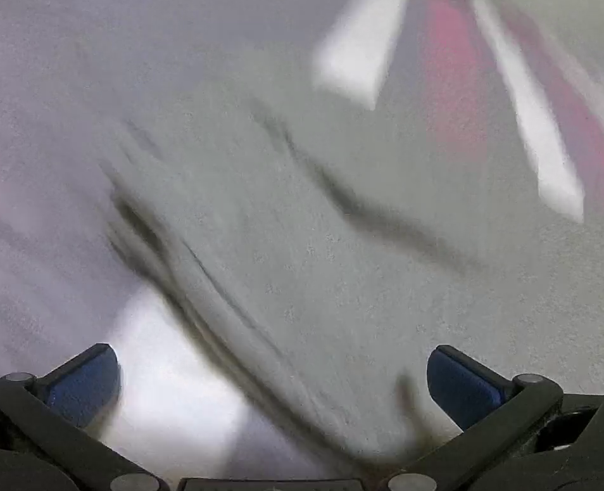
From the camera, how far is the grey pants @ 306,229? Round it.
It's 20 cm away.
How far away from the viewer does the point at 219,359 sit? Round it.
Its depth is about 15 cm.
Could you estimate how far the point at 340,144 is from the camera? Round it.
That's 26 cm.
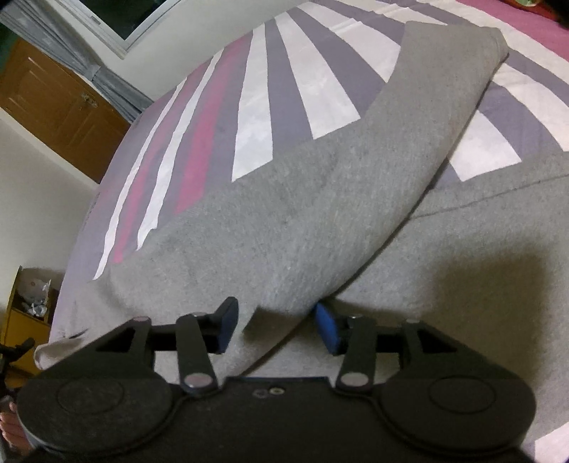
From the camera, how far is the bedspread @ 270,92? Round it.
It's 40 cm away.
How far away from the viewer does the point at 485,230 sit? Round it.
Its depth is about 14 cm.
Could you estimate how far the point at 442,125 is from the camera? Round it.
That's 17 cm.
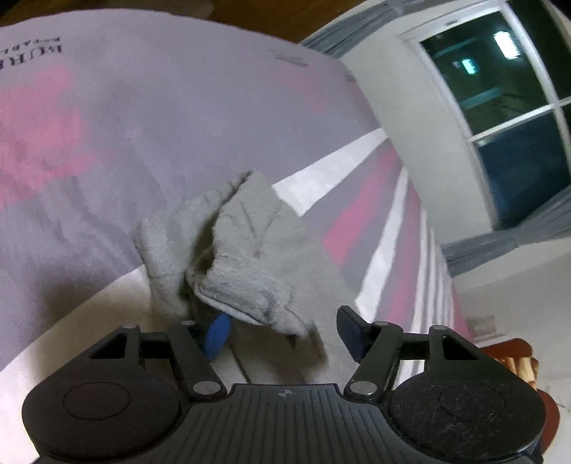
From the camera, how far is the point at 400,239? Round it.
It's 63 cm away.
How far away from the viewer does the point at 512,270 sit? Round it.
Its depth is about 160 cm.
Could you estimate how far the point at 353,91 is from the camera? Round it.
That's 84 cm.
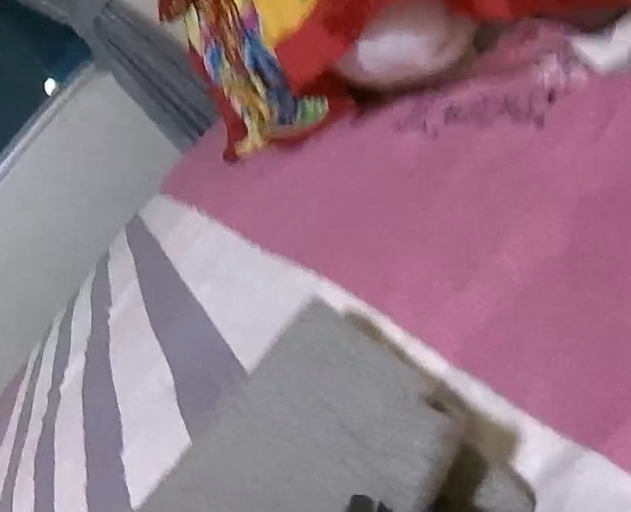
From the camera, how far is the point at 399,75? Round it.
It's 42 cm away.
How far away from the viewer does the point at 168,461 sit? Round it.
Its depth is about 29 cm.
Could you estimate how far the point at 71,108 is from the camera? Round it.
That's 188 cm.
